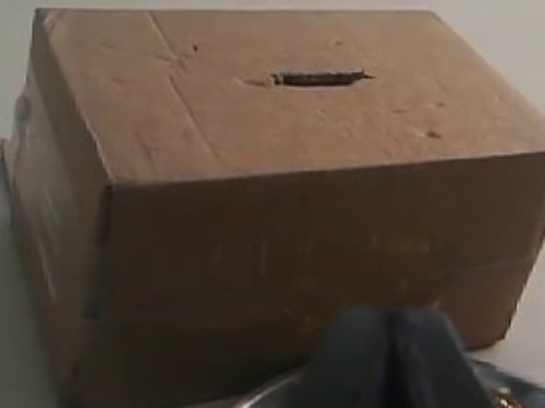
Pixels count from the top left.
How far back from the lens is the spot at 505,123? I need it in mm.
399 mm

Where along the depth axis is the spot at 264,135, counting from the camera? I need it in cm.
36.1 cm

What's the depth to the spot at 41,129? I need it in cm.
40.2 cm

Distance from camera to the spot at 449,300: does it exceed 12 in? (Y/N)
Y

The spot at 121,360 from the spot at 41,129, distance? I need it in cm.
10.0 cm

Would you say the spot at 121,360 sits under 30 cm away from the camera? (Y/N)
N

